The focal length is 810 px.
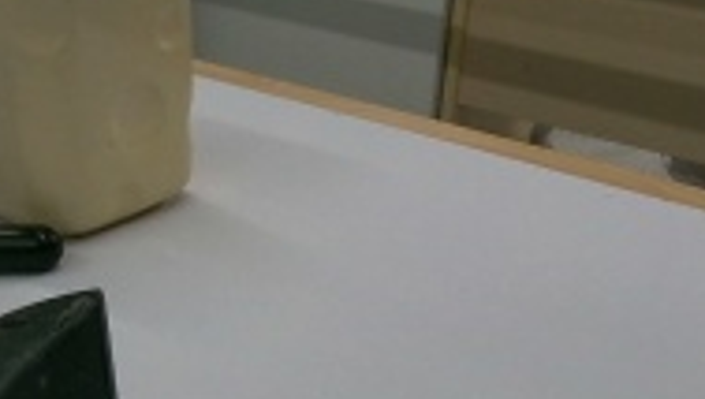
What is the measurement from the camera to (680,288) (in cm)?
32.4

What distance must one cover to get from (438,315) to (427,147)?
18.3 cm

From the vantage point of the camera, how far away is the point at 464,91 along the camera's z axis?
1.616m

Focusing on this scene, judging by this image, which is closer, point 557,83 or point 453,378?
point 453,378

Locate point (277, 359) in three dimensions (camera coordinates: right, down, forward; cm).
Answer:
(-2.3, 5.2, 25.9)

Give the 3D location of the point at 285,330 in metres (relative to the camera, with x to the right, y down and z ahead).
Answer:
(-0.022, 0.045, 0.277)

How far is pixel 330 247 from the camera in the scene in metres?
0.336

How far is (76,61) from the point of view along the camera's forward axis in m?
0.293

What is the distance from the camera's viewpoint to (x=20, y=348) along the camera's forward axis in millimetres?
79

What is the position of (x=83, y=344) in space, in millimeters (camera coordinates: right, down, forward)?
(-28, 15, 87)

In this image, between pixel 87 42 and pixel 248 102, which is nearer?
pixel 87 42

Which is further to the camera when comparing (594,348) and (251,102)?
(251,102)

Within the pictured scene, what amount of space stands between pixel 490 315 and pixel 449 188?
0.122 meters

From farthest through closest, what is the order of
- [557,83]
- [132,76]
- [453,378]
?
1. [557,83]
2. [132,76]
3. [453,378]

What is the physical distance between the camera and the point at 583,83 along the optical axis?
1484 mm

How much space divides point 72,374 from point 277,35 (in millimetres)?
1752

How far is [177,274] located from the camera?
1.010ft

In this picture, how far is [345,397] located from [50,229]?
13.1 centimetres

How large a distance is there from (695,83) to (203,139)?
1.163m

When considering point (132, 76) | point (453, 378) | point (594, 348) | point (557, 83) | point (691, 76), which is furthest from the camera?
point (557, 83)

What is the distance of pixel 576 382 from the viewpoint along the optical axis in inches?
10.15

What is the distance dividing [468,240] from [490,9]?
125.2cm

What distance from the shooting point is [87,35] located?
0.293 meters
